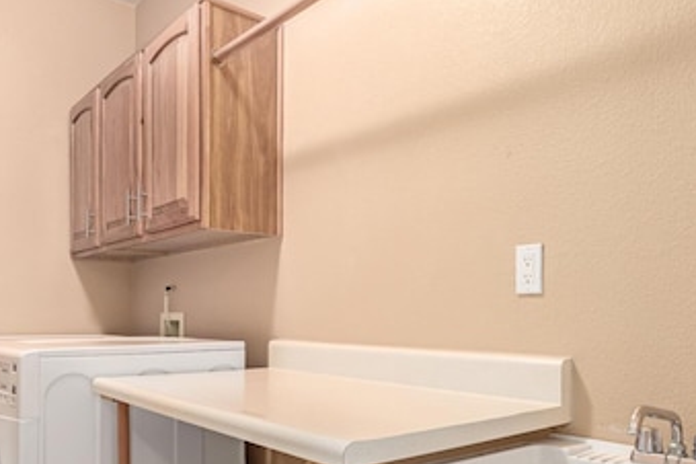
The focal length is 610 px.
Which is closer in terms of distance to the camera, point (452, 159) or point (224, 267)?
point (452, 159)

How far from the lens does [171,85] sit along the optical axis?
2.16 m

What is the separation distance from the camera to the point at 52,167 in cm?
299

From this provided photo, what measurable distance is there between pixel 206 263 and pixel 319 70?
968 millimetres

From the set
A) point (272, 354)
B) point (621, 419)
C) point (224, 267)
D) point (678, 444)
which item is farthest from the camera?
point (224, 267)

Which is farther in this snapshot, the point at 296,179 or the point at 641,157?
the point at 296,179

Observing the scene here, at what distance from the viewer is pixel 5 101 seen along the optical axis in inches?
114

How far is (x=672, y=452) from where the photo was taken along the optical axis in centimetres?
97

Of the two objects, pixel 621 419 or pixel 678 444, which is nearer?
pixel 678 444

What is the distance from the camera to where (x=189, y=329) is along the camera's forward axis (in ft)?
8.57

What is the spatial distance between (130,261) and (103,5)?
1275 millimetres

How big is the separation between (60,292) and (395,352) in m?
2.05

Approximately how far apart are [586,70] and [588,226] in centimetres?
32

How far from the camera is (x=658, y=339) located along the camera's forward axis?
1.11m

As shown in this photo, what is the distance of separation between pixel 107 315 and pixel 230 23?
5.64 ft

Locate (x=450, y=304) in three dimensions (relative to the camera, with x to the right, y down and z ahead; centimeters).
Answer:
(26, 19, 151)

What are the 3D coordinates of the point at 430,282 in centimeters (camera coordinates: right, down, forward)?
(21, 13, 157)

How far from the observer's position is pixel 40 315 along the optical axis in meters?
2.86

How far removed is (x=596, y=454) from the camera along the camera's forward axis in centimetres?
112

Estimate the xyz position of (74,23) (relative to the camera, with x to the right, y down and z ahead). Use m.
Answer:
(-1.31, -0.98, 3.12)

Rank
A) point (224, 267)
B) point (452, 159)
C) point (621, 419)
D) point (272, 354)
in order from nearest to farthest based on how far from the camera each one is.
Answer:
point (621, 419), point (452, 159), point (272, 354), point (224, 267)

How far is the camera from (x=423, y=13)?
1.67 metres

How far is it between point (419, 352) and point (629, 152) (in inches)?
25.6
